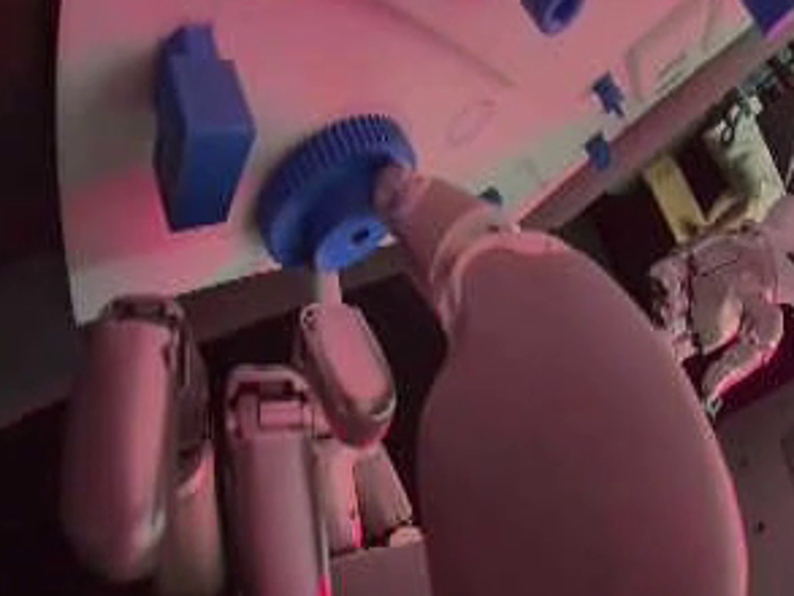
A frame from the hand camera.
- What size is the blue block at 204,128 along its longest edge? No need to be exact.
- 3 centimetres
